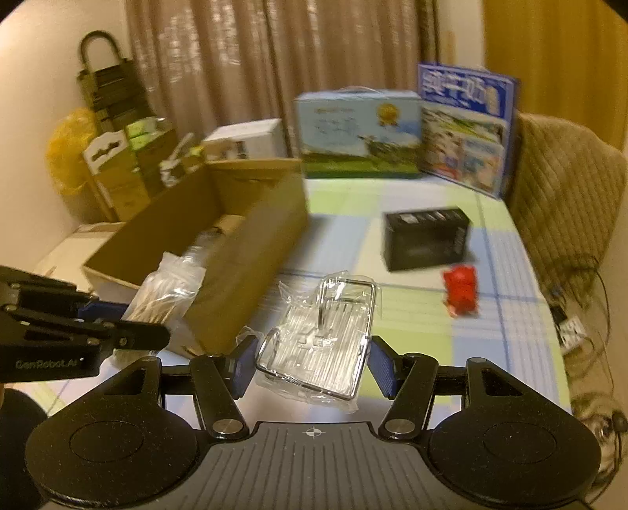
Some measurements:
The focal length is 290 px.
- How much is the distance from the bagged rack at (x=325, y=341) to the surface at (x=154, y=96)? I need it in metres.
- roughly 2.177m
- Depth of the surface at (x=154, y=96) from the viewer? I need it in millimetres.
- Close to 1537mm.
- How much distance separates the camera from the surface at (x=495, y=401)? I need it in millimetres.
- Its depth is about 59mm.
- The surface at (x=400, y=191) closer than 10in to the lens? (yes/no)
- no
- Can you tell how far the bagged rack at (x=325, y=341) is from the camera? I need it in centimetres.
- About 13.5cm from the camera.
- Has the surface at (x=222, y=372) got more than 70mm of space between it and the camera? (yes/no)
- yes
